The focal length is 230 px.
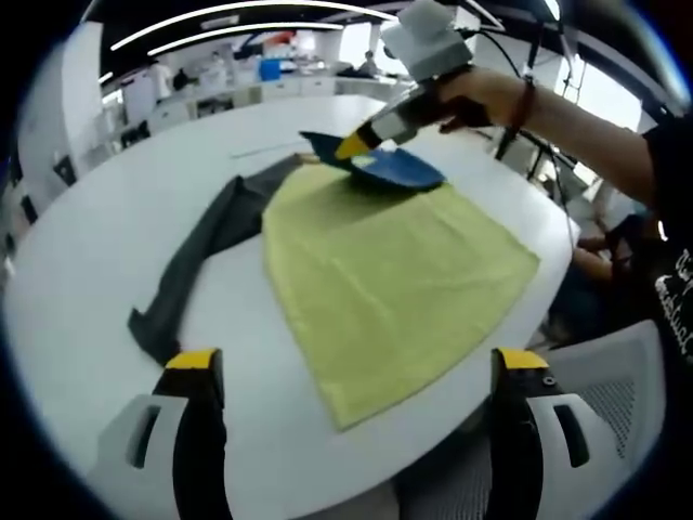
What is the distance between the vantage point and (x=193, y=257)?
22.3 centimetres

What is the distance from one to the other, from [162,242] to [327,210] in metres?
0.25

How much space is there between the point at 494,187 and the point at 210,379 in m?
0.57

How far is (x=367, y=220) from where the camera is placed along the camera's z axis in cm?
30.3

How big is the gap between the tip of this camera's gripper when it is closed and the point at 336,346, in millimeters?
73

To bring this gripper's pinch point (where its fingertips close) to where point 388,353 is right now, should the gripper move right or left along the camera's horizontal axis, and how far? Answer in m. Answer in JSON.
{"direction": "right", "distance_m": 0.032}

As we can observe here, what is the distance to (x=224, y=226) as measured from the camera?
10.56 inches

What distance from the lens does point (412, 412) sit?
0.506ft

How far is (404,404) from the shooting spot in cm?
15.8

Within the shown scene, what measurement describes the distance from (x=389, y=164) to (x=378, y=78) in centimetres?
266.8

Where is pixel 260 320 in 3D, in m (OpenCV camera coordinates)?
(-0.089, 0.061, 0.197)

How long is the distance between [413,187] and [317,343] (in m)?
0.29

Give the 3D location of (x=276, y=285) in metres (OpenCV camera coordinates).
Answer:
(-0.080, 0.031, 0.224)

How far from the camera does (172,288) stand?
19.5 cm

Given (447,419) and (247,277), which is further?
(247,277)

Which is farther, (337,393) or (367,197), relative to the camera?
(367,197)

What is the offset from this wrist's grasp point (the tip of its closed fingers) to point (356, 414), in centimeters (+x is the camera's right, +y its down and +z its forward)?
(0.4, 7.5, 2.6)

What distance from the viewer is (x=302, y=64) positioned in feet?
12.49

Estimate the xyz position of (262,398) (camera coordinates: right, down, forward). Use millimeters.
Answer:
(-75, 116, 150)

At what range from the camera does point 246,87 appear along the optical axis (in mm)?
1558

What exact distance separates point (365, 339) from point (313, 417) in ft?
0.27

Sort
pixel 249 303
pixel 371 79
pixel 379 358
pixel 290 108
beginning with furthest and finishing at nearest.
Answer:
pixel 371 79 → pixel 290 108 → pixel 249 303 → pixel 379 358

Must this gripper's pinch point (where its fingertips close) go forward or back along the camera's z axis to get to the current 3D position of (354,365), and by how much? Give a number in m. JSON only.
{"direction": "forward", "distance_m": 0.055}

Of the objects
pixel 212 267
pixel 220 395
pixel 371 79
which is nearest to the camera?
pixel 220 395

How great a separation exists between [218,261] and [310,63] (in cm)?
575.2

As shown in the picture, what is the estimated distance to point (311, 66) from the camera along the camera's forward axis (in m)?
3.90

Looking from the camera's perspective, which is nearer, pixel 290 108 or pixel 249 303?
pixel 249 303
